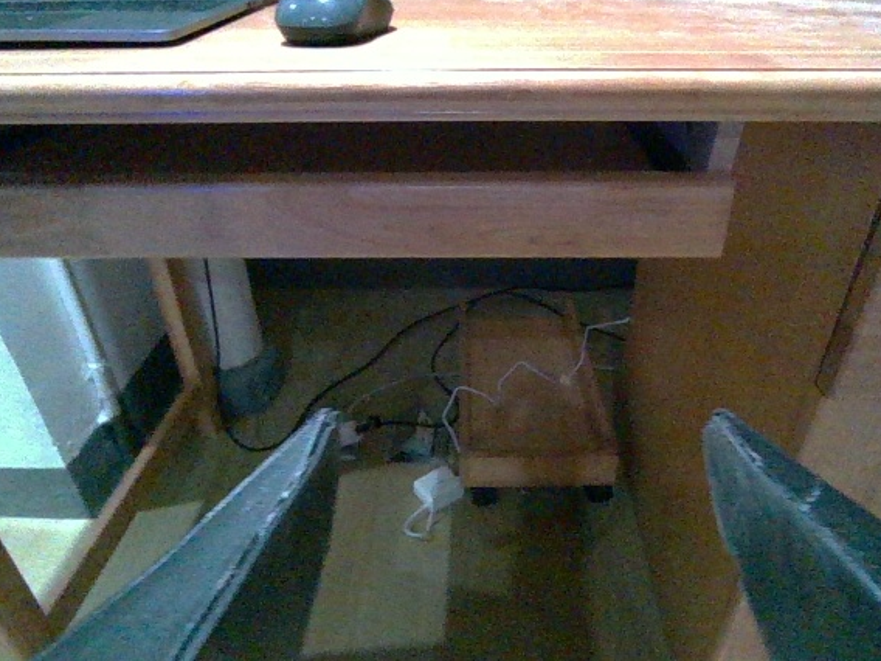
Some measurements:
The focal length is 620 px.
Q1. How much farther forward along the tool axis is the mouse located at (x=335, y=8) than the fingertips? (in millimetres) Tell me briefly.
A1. Roughly 340 millimeters ahead of the tips.

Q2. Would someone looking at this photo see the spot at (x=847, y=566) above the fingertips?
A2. No.

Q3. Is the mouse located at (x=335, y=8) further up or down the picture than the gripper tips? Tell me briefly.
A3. The mouse located at (x=335, y=8) is further up in the picture.

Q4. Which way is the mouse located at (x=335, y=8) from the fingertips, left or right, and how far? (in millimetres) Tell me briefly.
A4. Maybe 90 millimeters to the left.

